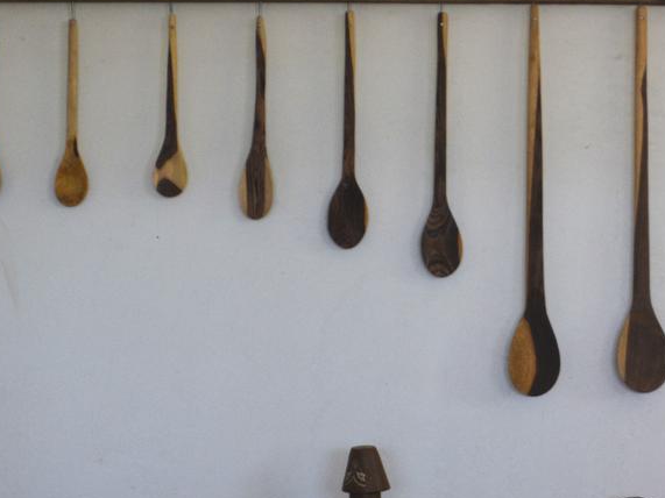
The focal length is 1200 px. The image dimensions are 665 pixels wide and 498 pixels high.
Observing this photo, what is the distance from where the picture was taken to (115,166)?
8.38 feet

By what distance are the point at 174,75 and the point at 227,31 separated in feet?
0.50

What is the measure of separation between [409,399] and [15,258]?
886mm

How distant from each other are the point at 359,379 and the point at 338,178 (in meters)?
0.43

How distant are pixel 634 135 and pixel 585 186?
148 millimetres

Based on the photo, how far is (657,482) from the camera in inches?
101

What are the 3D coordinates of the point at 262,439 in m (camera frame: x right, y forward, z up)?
(-0.15, 2.52, -0.40)

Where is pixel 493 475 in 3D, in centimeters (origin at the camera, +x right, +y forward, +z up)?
(34, 254, -47)

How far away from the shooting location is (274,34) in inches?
103

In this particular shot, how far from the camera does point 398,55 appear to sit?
2.62m

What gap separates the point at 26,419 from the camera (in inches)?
97.9

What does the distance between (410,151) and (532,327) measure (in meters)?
0.45

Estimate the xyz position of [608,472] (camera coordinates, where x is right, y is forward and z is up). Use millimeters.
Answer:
(576, 2557, -470)

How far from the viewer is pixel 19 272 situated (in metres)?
2.52

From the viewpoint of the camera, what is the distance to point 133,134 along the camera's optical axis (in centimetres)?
256

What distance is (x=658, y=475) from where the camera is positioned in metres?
2.56

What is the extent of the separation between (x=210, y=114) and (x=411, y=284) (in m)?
0.56

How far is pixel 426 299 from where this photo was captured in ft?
8.43
